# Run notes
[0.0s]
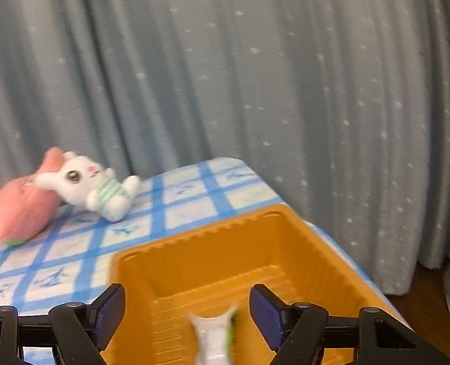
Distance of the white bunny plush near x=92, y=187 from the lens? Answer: Approx. 55.4 centimeters
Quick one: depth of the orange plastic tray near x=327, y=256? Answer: Approx. 26.7 centimeters
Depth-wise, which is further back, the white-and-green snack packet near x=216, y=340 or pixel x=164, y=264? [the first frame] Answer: Pixel x=164, y=264
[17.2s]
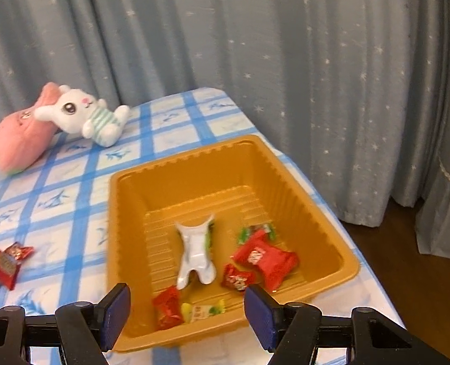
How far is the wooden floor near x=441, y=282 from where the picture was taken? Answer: Approx. 105.2 centimeters
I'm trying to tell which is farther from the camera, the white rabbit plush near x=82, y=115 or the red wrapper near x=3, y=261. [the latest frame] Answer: The white rabbit plush
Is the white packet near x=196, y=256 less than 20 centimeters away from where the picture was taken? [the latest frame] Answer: No
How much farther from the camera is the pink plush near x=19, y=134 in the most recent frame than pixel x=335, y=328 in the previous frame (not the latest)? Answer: 50.2 centimeters
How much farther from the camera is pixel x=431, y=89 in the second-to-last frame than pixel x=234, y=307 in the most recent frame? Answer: 63.1 centimeters
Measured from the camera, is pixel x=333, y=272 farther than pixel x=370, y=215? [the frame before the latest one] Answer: No
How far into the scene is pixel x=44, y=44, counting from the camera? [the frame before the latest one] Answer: Approx. 62.8 centimeters
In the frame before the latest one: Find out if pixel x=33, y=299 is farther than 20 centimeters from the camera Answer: Yes
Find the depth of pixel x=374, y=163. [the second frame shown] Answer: Approx. 116.5 centimeters
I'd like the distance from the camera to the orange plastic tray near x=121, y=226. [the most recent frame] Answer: Approx. 34.1 centimeters
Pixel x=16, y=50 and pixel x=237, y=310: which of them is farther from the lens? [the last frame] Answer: Pixel x=16, y=50
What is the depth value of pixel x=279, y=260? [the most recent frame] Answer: Approx. 31.2 centimeters
